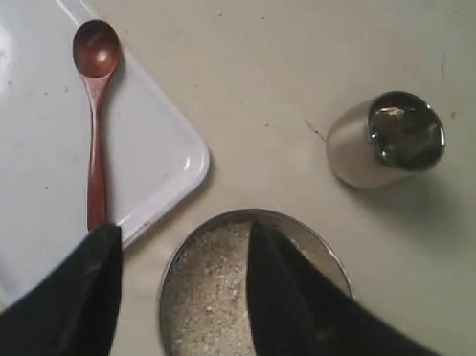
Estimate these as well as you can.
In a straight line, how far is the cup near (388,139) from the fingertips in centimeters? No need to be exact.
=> 31
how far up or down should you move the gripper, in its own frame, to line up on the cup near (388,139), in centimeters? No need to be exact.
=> down: 7
